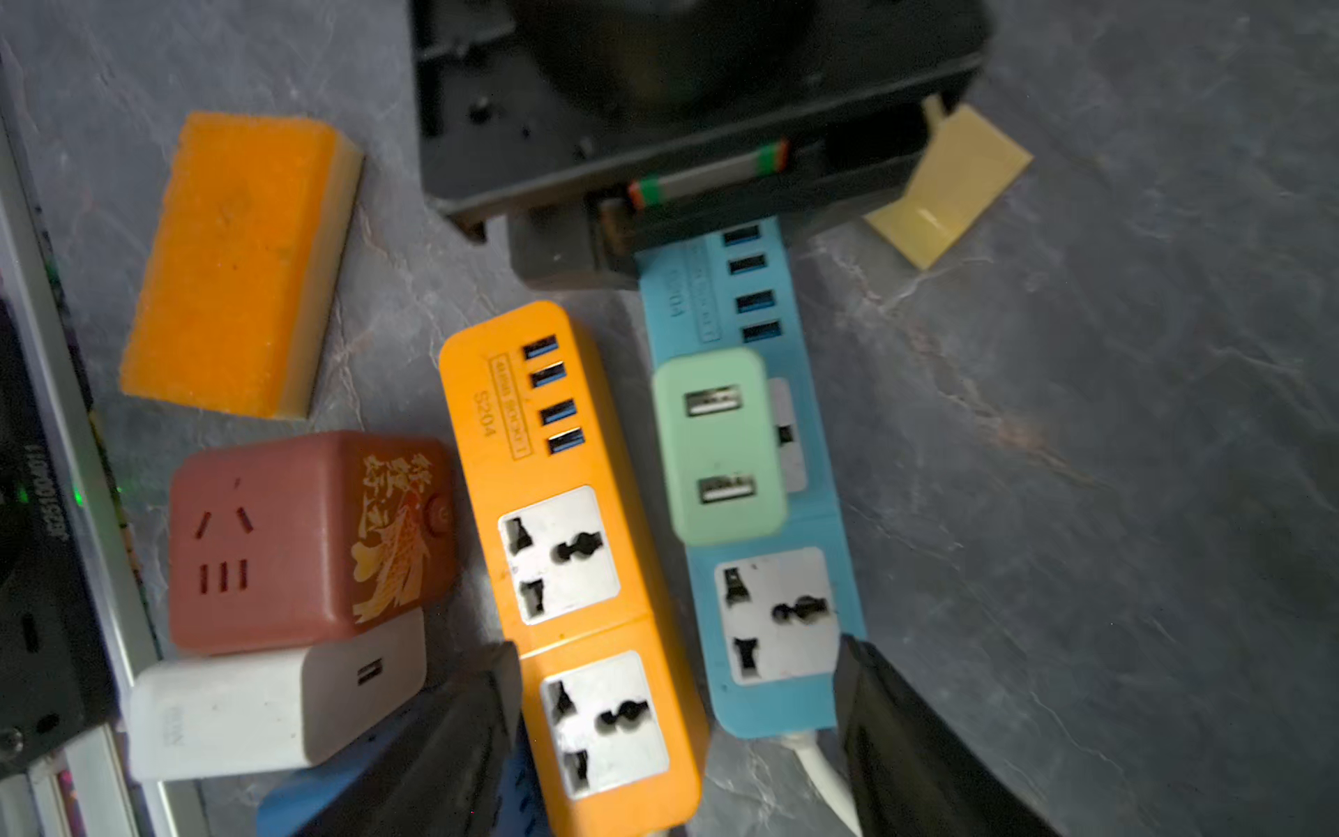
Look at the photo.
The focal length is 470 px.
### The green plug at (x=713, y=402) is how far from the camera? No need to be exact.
10 centimetres

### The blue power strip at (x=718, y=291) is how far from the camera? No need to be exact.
15 centimetres

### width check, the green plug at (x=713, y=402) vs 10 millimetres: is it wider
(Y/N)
Y

